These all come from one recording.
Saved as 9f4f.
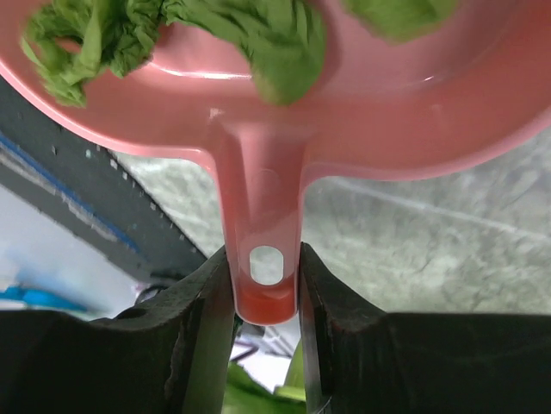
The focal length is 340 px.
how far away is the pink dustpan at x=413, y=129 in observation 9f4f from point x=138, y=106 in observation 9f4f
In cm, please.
8.2
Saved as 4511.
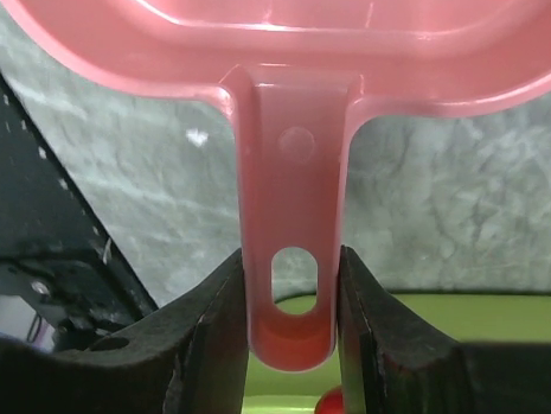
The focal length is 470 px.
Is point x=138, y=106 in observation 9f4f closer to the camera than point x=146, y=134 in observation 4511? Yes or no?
yes
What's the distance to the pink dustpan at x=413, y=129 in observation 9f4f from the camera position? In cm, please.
9.6
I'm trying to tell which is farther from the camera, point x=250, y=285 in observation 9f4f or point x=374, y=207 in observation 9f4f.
point x=374, y=207 in observation 9f4f
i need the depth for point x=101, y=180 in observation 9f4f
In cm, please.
20.2
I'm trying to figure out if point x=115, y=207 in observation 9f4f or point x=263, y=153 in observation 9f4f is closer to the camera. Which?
point x=263, y=153 in observation 9f4f
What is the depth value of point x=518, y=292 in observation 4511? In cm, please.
26.6
